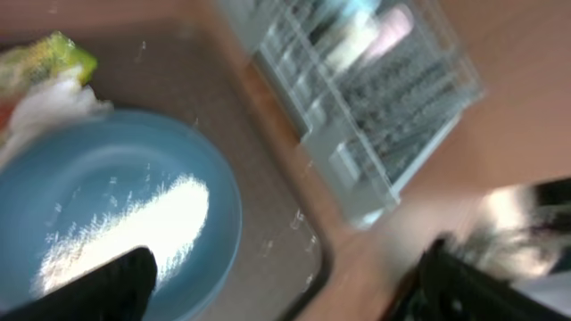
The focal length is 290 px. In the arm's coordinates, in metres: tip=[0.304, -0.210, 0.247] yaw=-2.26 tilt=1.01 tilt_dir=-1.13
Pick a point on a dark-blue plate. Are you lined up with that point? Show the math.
Dark-blue plate: at (95, 187)
Where the gripper would land if it went straight down: (144, 278)
Gap right in the picture ≈ -0.061 m
Gap up in the picture ≈ 0.083 m
Picture right, in the arm's axes = (cos(yaw), sin(yaw)) = (cos(-2.26), sin(-2.26)) = (-0.636, -0.772)
Picture up, in the arm's axes = (-sin(yaw), cos(yaw)) = (0.772, -0.636)
Move = gap right × picture right + gap up × picture up = -0.061 × (-0.636, -0.772) + 0.083 × (0.772, -0.636) = (0.103, -0.006) m
Goal = tip + move = (0.304, -0.210) + (0.103, -0.006) = (0.407, -0.216) m
Length of the move = √(0.103² + (-0.006)²) = 0.103 m
Lined up (within 0.02 m)? 0.103 ≥ 0.02, so no
